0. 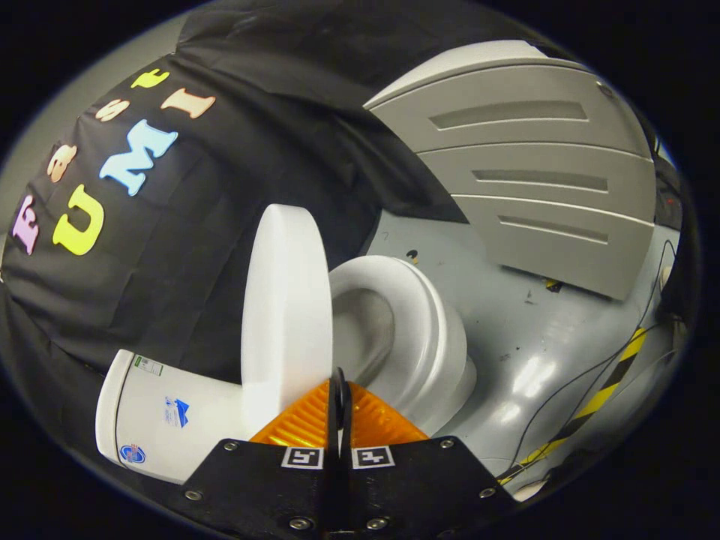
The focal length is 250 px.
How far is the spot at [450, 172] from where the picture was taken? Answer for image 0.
I'd say 33.1 centimetres.
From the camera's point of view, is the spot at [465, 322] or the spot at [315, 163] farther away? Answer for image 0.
Farther: the spot at [315, 163]
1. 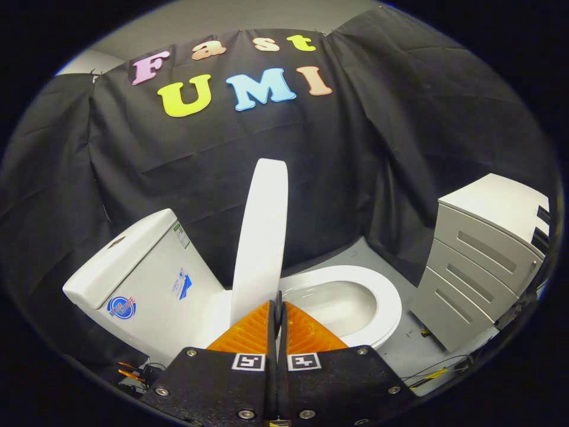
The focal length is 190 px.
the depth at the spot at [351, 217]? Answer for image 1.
I'd estimate 122.0 centimetres.
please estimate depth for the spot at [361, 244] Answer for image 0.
Maybe 118.8 centimetres.
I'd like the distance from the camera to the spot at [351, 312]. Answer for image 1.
41.0 centimetres from the camera.
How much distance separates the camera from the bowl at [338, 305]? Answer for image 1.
Around 43.9 centimetres.
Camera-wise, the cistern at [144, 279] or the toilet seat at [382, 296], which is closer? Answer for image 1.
the cistern
